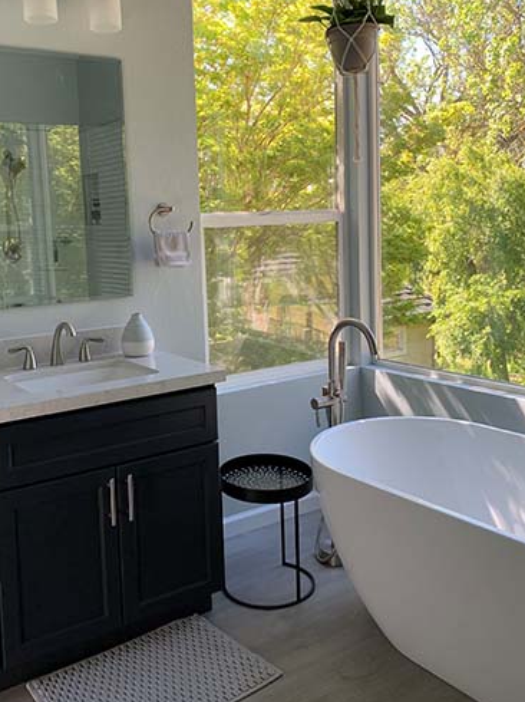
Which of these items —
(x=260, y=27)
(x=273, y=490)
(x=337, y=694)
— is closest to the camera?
(x=337, y=694)

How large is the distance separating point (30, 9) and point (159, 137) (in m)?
0.70

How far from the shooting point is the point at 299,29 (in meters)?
3.37

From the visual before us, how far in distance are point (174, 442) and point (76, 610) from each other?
0.59 meters

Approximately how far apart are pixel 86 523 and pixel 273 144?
1.92 metres

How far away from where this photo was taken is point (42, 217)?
106 inches

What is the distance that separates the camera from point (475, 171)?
3.11 m

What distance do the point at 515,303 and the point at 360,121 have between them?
1180 millimetres

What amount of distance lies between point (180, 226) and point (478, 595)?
180 centimetres

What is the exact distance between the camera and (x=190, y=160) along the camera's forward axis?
302 cm

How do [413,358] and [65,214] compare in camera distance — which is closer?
[65,214]

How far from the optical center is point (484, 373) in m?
3.21

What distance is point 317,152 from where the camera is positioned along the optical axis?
3533 mm

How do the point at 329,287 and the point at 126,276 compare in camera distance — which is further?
the point at 329,287

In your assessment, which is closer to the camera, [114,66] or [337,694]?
[337,694]

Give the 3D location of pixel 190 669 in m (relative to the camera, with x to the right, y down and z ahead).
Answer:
(-0.23, 0.99, 2.36)

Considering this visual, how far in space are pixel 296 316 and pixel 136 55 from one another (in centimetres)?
141

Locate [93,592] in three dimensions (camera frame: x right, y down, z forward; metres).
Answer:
(-0.53, 0.76, 2.35)

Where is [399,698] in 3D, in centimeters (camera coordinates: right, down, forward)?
(40, 101, 224)

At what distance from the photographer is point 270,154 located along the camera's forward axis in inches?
132

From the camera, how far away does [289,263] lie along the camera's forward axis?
350cm

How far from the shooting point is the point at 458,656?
2.15 metres

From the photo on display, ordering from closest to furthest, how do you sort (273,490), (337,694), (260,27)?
(337,694), (273,490), (260,27)
